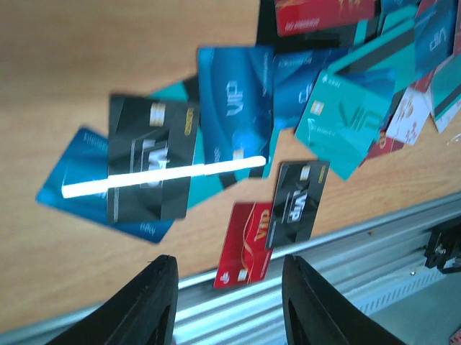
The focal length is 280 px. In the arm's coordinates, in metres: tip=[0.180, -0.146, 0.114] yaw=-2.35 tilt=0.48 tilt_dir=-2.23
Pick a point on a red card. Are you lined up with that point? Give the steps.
Red card: pixel (245, 256)
Going straight down, the gripper lands at: (155, 165)
Error right in the picture ≈ 0.071 m
Error up in the picture ≈ -0.102 m
Picture right, in the arm's axes = (cos(yaw), sin(yaw)) = (cos(-2.35), sin(-2.35)) = (-0.703, -0.711)
Picture up, in the arm's axes = (-sin(yaw), cos(yaw)) = (0.711, -0.703)
Move = error right × picture right + error up × picture up = 0.071 × (-0.703, -0.711) + (-0.102) × (0.711, -0.703) = (-0.122, 0.021) m
Target = tip + move = (0.180, -0.146) + (-0.122, 0.021) = (0.058, -0.125) m
Distance to move = √((-0.122)² + 0.021²) = 0.124 m
Lined up (within 0.02 m)? 0.124 ≥ 0.02, so no
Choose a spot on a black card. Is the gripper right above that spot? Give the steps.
Black card: pixel (301, 179)
Going straight down, the gripper lands at: (155, 165)
Error right in the picture ≈ 0.122 m
Error up in the picture ≈ -0.034 m
Picture right, in the arm's axes = (cos(yaw), sin(yaw)) = (cos(-2.35), sin(-2.35)) = (-0.703, -0.711)
Picture up, in the arm's axes = (-sin(yaw), cos(yaw)) = (0.711, -0.703)
Move = error right × picture right + error up × picture up = 0.122 × (-0.703, -0.711) + (-0.034) × (0.711, -0.703) = (-0.110, -0.063) m
Target = tip + move = (0.180, -0.146) + (-0.110, -0.063) = (0.070, -0.209) m
Distance to move = √((-0.110)² + (-0.063)²) = 0.127 m
Lined up (within 0.02 m)? 0.127 ≥ 0.02, so no
